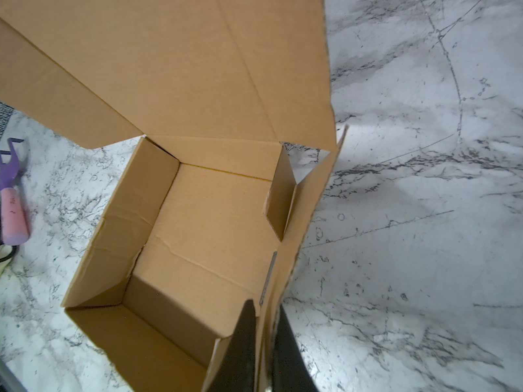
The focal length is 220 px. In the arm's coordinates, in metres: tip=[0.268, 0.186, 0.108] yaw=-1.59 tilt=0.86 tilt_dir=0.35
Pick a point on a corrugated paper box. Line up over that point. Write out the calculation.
Corrugated paper box: at (204, 210)
Spot straight below the gripper: (306, 290)
Gap right in the image ≈ -0.096 m
Gap up in the image ≈ 0.067 m
Image right, in the arm's axes = (cos(yaw), sin(yaw)) = (cos(-1.59), sin(-1.59)) = (-0.019, -1.000)
Image up, in the arm's axes = (-sin(yaw), cos(yaw)) = (1.000, -0.019)
Move = gap right × image right + gap up × image up = -0.096 × (-0.019, -1.000) + 0.067 × (1.000, -0.019) = (0.069, 0.095) m
Target = tip + move = (0.268, 0.186) + (0.069, 0.095) = (0.337, 0.281) m
Length of the move = √(0.069² + 0.095²) = 0.117 m
Lined up to begin with (within 0.02 m)? 0.117 ≥ 0.02, so no
